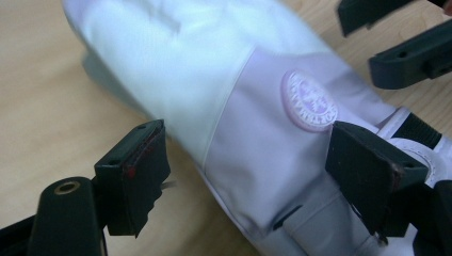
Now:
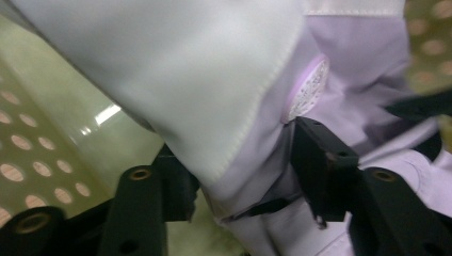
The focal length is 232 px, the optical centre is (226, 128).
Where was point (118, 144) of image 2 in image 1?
out of view
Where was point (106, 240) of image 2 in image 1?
on the gripper
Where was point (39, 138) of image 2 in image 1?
out of view
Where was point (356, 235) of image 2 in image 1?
on the gripper
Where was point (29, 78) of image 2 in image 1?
out of view
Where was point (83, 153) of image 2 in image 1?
out of view
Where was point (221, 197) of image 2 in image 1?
moved
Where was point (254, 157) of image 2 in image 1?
moved
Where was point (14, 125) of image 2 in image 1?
out of view
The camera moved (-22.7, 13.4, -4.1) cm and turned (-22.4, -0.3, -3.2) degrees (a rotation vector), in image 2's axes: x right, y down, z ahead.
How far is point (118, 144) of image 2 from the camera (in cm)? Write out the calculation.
Same point in image 1: out of view, so can't triangulate
Depth ≈ 14.0 cm
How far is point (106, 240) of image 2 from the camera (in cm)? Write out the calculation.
Same point in image 1: it moves with the camera, so can't triangulate
Depth ≈ 4.5 cm
